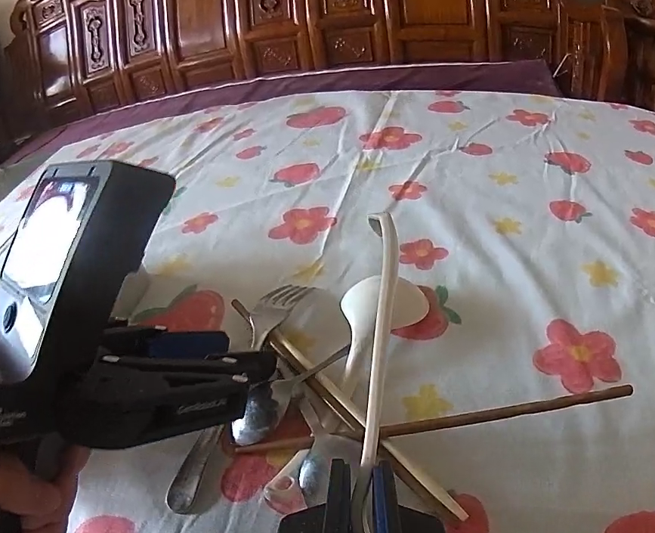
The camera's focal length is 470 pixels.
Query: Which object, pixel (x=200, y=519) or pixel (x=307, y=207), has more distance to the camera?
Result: pixel (x=307, y=207)
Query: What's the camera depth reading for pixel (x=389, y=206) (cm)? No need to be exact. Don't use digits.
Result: forty centimetres
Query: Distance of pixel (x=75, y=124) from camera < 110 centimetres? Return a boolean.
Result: false
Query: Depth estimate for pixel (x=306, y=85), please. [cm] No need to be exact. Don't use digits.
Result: one hundred thirteen centimetres
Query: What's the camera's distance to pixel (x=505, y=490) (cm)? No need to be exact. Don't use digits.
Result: nineteen centimetres
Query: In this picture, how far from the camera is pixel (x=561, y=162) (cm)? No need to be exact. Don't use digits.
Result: forty-two centimetres
